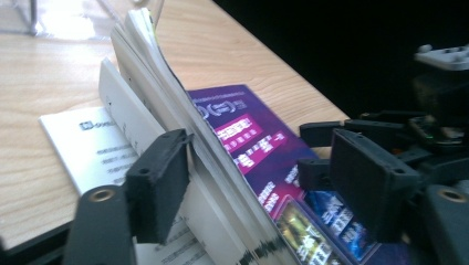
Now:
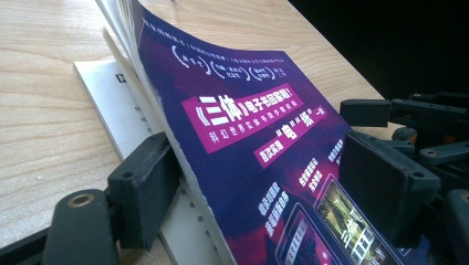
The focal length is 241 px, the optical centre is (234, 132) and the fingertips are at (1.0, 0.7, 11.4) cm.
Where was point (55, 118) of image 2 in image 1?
[21, 166]
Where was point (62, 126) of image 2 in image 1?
[27, 173]
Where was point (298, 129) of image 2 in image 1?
[256, 156]
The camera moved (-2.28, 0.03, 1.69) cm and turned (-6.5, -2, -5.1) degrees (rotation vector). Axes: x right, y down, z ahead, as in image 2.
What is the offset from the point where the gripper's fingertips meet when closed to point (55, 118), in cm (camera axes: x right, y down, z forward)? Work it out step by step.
Match in image 1: (21, 166)
Lens distortion: small, but the shift is too small to rely on once the turn is undone
Depth ≈ 10.4 cm
Right of the camera = (x - centre x) × depth / focal length = (55 - 234) × 10.4 / 241 = -7.7 cm
Down from the camera = (y - centre y) × depth / focal length = (118 - 132) × 10.4 / 241 = -0.6 cm
From the fingertips = (right, down, depth) - fingertips = (-7.7, -0.6, 10.4) - (1.0, 0.7, 11.4) = (-8.7, -1.3, -1.0) cm
Between the fingers? no
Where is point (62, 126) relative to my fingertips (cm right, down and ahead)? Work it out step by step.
Match in image 1: (27, 173)
Lens distortion: small
Without the rotation = (27, 173) rotated by (6.5, 2, 5.1) degrees = (41, 127)
Disparity in x = 41 - 62 = -21 px
Pixels from centre = 41 - 234 = -193 px
Depth = (focal length × move right - pixels from centre × move ahead) / disparity = (241 × (-2.28) - (-193) × 1.69) / (-21) = (-549.48 - (-326.17)) / (-21) = -223.31 / (-21) = 10.6 cm
Right of the camera = (x - centre x) × depth / focal length = (62 - 234) × 10.6 / 241 = -7.6 cm
Down from the camera = (y - centre y) × depth / focal length = (126 - 132) × 10.6 / 241 = -0.3 cm
From the fingertips = (right, down, depth) - fingertips = (-7.6, -0.3, 10.6) - (1.0, 0.7, 11.4) = (-8.6, -1.0, -0.8) cm
Between the fingers? no
